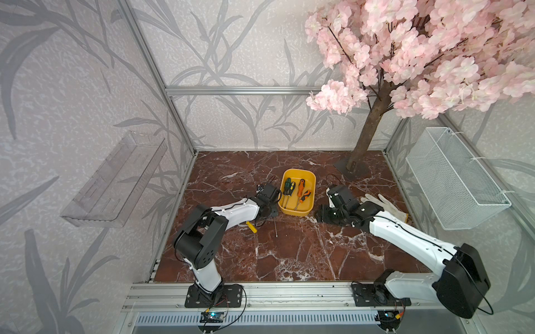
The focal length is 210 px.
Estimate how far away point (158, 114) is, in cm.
94.3
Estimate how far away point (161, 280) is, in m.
0.785
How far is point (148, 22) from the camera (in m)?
0.764
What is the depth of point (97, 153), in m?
0.638
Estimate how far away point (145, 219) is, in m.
0.859
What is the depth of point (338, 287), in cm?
78.3
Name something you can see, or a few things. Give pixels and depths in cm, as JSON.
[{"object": "artificial cherry blossom tree", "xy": [431, 59], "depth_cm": 56.5}, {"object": "aluminium front rail", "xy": [141, 295], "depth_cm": 76.3}, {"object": "right circuit board with wires", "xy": [390, 319], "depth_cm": 72.6}, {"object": "dark metal tree base plate", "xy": [364, 171], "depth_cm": 112.6}]
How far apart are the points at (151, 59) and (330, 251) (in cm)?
107.9
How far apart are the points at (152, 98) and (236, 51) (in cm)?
42.1
